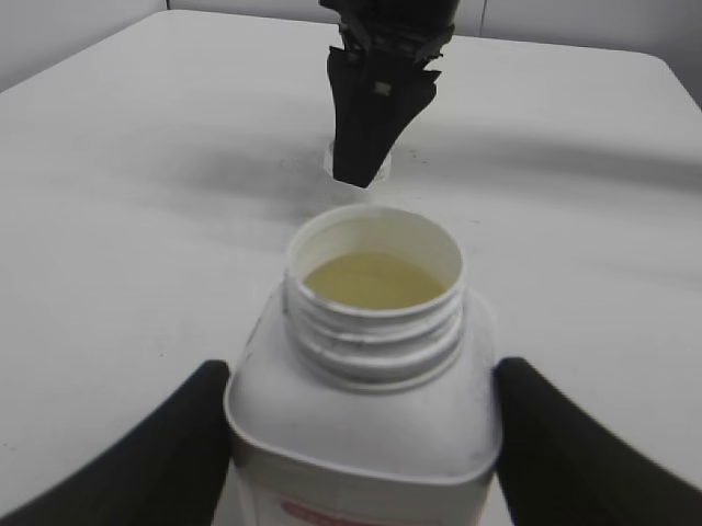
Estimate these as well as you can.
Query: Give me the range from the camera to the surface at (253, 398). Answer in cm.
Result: about 10.4 cm
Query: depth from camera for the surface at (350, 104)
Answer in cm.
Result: about 27.1 cm
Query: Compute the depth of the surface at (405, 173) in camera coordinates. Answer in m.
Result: about 0.355 m
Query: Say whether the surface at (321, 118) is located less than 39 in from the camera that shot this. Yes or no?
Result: yes
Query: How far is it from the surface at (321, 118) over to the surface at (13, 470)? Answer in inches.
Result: about 11.9 in
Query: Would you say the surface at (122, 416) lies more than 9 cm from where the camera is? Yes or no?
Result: yes
